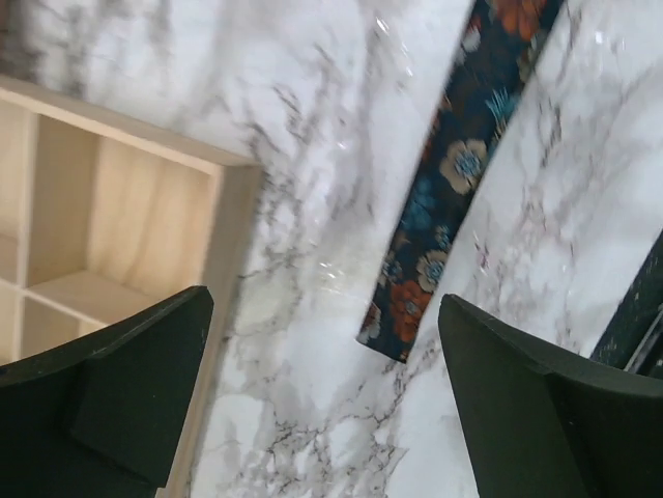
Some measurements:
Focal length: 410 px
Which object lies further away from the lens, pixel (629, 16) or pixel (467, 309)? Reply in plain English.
I think pixel (629, 16).
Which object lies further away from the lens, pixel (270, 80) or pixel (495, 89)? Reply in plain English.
I think pixel (270, 80).
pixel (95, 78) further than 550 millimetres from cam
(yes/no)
No
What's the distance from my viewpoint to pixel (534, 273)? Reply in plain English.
It's about 223 millimetres away.
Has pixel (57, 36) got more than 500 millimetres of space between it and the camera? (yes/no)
No
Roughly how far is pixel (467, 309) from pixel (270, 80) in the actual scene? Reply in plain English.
roughly 176 millimetres
